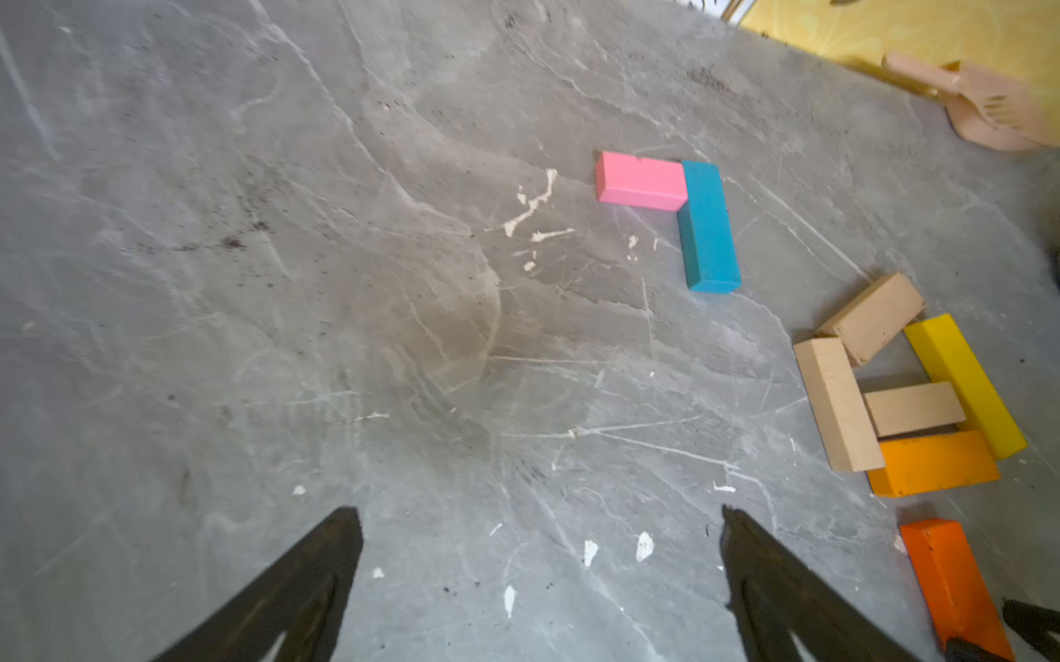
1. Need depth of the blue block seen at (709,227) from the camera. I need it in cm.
I'd estimate 24.8 cm.
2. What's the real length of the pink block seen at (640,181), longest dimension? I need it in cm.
Best guess, 6.4 cm.
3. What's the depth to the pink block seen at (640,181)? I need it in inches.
About 9.8 in from the camera.
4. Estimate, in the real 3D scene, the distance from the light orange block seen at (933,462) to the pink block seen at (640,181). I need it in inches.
Approximately 9.5 in.
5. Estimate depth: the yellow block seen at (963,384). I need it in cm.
Close to 25.0 cm.
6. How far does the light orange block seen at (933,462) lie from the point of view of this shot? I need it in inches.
It's 8.9 in away.
